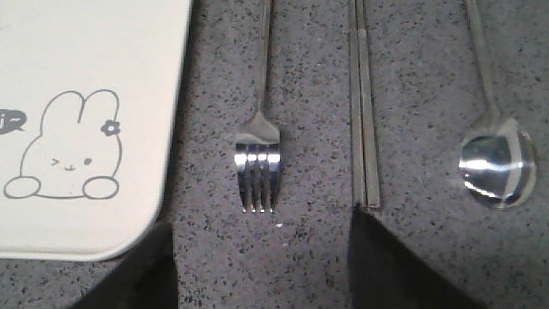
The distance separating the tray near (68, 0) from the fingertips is 29.0 cm.
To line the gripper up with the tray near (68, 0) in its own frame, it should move 13.5 cm to the left and 2.9 cm up.
